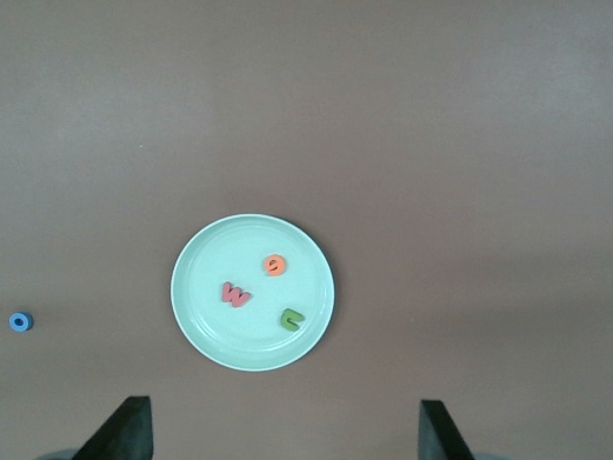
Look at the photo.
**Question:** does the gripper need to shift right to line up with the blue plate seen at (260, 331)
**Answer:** no

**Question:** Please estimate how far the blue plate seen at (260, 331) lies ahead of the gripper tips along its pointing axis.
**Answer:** Around 412 millimeters to go.

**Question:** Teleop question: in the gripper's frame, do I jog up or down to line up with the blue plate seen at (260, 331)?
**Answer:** Move down.

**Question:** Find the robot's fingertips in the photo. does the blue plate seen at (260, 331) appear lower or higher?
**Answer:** In the photo, the blue plate seen at (260, 331) appears higher than the robot's fingertips.

